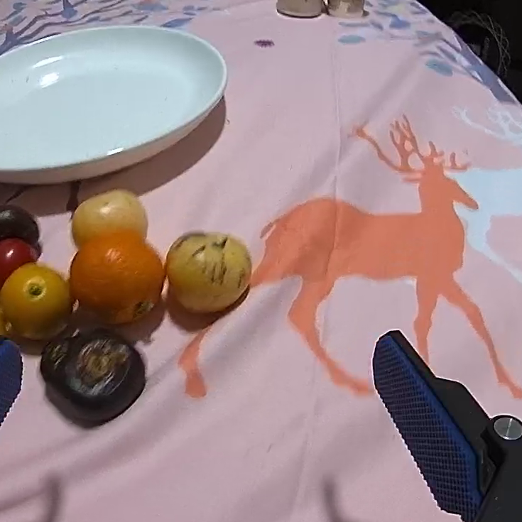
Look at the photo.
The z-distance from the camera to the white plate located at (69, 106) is 37 cm.
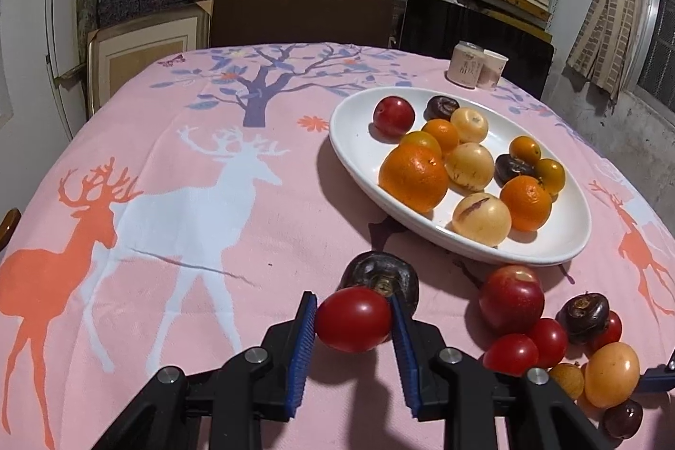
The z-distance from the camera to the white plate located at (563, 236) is 20 cm.
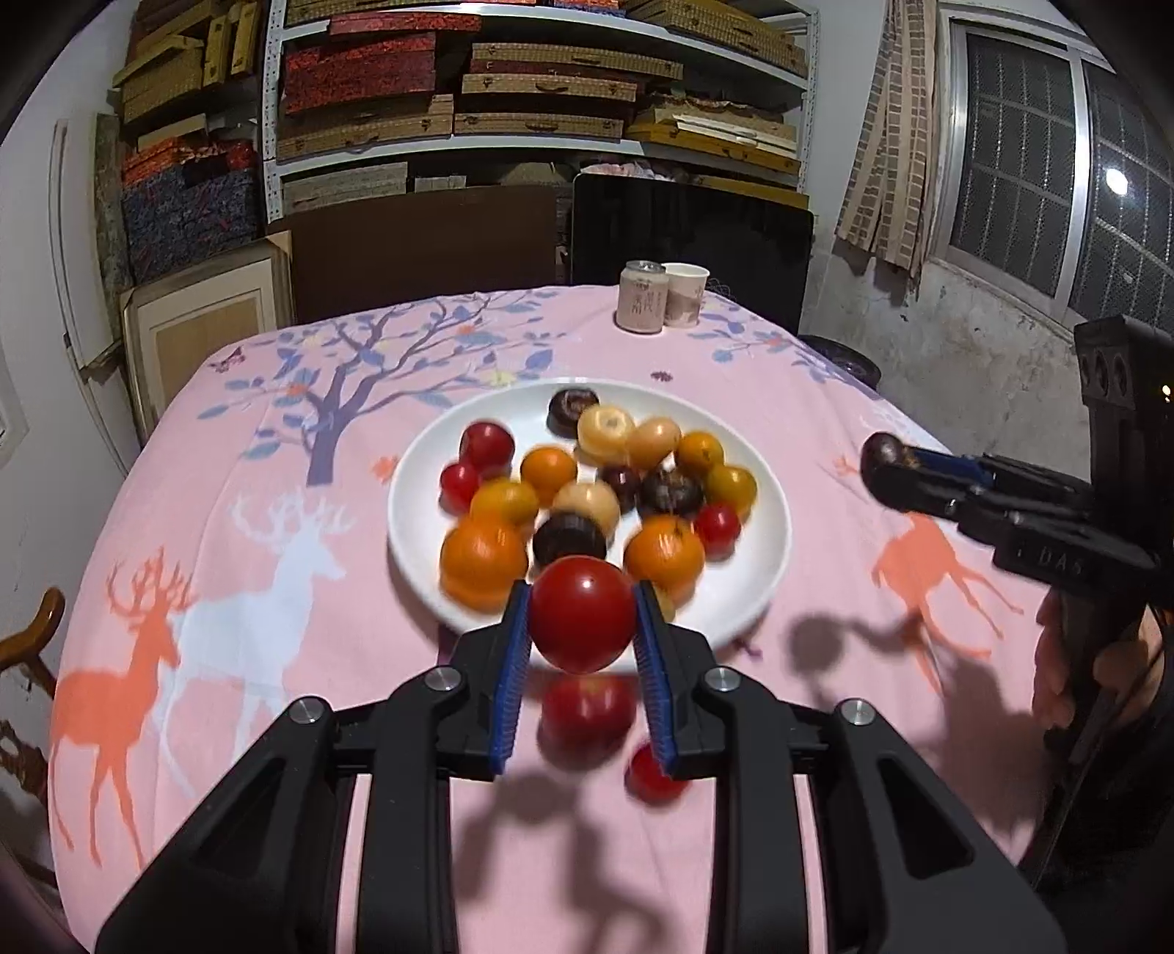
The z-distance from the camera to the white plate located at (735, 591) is 25 cm.
